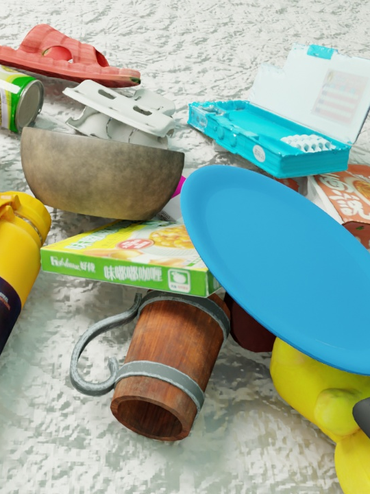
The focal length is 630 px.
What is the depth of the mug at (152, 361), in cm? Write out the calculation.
Edges: (70, 357), (217, 357)
True span: about 12.3 cm
Span in pixels = 217 - 70 = 147 px
Depth = focal length * true span / span in pixels = 630 * 12.3 / 147 = 52.7 cm
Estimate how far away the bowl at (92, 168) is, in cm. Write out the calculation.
Edges: (21, 164), (175, 190)
True span: about 15.6 cm
Span in pixels = sqrt((175 - 21)^2 + (190 - 164)^2) = 156 px
Depth = focal length * true span / span in pixels = 630 * 15.6 / 156 = 63.0 cm
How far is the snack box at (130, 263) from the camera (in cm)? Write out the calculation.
Edges: (40, 257), (220, 285)
True span: about 16.4 cm
Span in pixels = sqrt((220 - 40)^2 + (285 - 257)^2) = 182 px
Depth = focal length * true span / span in pixels = 630 * 16.4 / 182 = 56.8 cm
